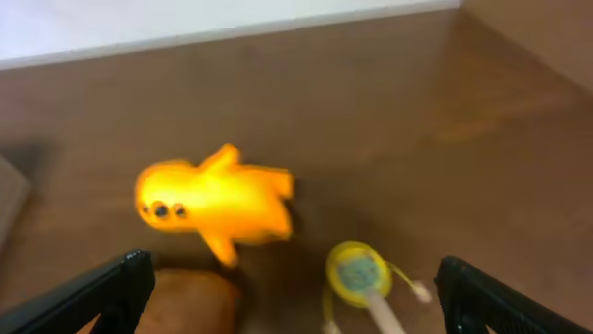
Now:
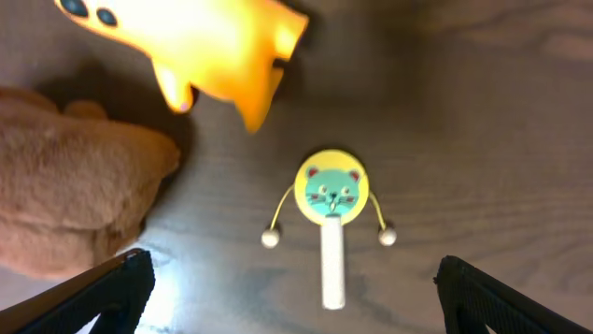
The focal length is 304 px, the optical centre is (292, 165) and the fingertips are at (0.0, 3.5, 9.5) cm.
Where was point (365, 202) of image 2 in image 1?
[389, 274]
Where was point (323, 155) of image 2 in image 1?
[341, 251]
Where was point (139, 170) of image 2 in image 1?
[214, 300]
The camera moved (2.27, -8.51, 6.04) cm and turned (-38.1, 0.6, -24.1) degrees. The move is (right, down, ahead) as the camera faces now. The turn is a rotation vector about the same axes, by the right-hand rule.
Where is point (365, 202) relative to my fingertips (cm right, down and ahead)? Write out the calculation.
Match in image 1: (389, 274)
Lens distortion: small
Corrected for the turn = (389, 274) rotated by (38.1, -0.6, 24.1) degrees = (373, 99)
Parallax in y = 99 − 202 = -103 px
Pixels from centre = 99 − 165 = -66 px
Depth = (focal length × move down − pixels from centre × move ahead) ÷ parallax = (304 × (-8.51) − (-66) × 6.04) ÷ (-103) = (-2587.04 − (-398.64)) ÷ (-103) = -2188.4 ÷ (-103) = 21.2 cm
Right of the camera = (x − centre x) × depth ÷ focal length = (365 − 292) × 21.2 ÷ 304 = 5.1 cm
Down from the camera = (y − centre y) × depth ÷ focal length = (202 − 165) × 21.2 ÷ 304 = 2.6 cm
From the fingertips = (right, down, depth) − fingertips = (5.1, 2.6, 21.2) − (0.0, 3.5, 9.5) = (5.1, -0.9, 11.7) cm
Between the fingers? no
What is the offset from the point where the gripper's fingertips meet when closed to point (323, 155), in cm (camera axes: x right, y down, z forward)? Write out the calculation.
Match in image 1: (341, 251)
Lens distortion: small
Corrected for the turn = (341, 251) rotated by (38.1, -0.6, 24.1) degrees = (342, 60)
Parallax in y = 60 − 155 = -95 px
Pixels from centre = 60 − 165 = -105 px
Depth = (focal length × move down − pixels from centre × move ahead) ÷ parallax = (304 × (-8.51) − (-105) × 6.04) ÷ (-95) = (-2587.04 − (-634.2)) ÷ (-95) = -1952.84 ÷ (-95) = 20.6 cm
Right of the camera = (x − centre x) × depth ÷ focal length = (323 − 292) × 20.6 ÷ 304 = 2.1 cm
Down from the camera = (y − centre y) × depth ÷ focal length = (155 − 165) × 20.6 ÷ 304 = -0.7 cm
From the fingertips = (right, down, depth) − fingertips = (2.1, -0.7, 20.6) − (0.0, 3.5, 9.5) = (2.1, -4.2, 11.1) cm
Between the fingers? no
